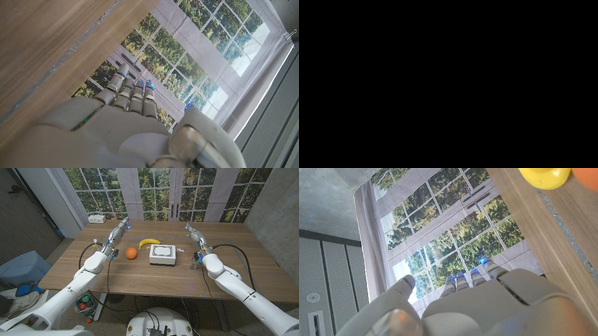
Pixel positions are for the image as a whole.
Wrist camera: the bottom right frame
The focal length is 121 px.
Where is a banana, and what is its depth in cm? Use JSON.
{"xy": [542, 171], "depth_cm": 20.3}
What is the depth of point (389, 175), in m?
0.837
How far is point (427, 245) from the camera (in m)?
0.662
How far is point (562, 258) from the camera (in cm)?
31.5
